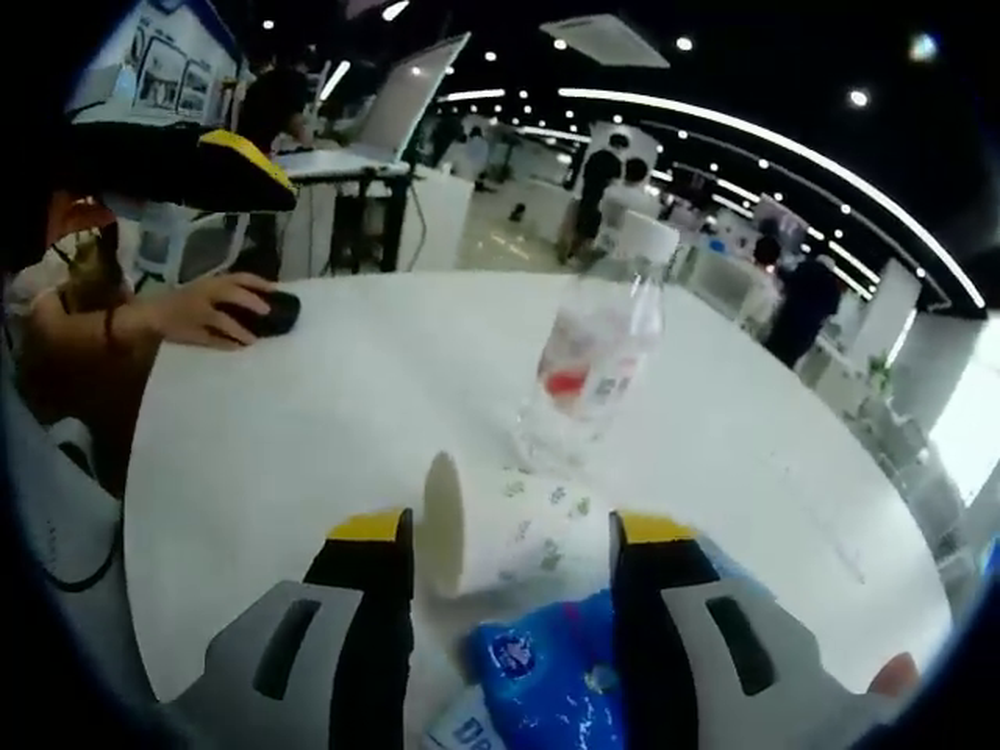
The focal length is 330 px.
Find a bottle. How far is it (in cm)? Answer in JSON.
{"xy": [610, 319], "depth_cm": 16.5}
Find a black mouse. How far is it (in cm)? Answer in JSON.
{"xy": [275, 324], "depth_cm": 24.9}
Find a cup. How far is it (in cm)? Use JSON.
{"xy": [502, 527], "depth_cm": 11.5}
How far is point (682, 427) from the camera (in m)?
0.318
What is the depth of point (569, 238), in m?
3.466
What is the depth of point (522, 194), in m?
4.657
